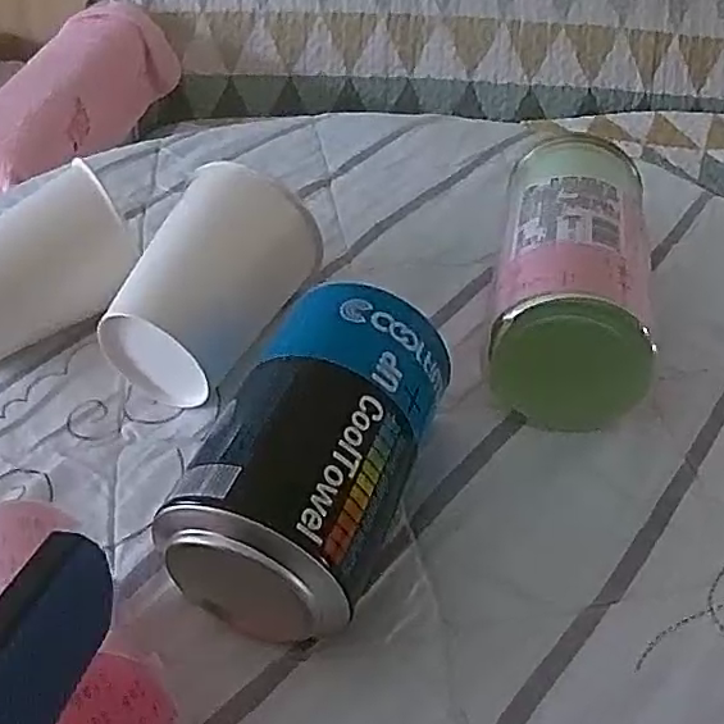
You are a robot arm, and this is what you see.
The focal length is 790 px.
To centre the white paper cup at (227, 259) in a zoomed-in view, which direction should the image itself be dragged, left or right?
a. left
b. right
b
Rotate the picture so its left edge becomes the top. Is the white paper cup now below or above the green lid?
a. above
b. below
a
Sliding the green lid straight sideways out of the frame, which way is the longer trip, right or left?
a. left
b. right
a
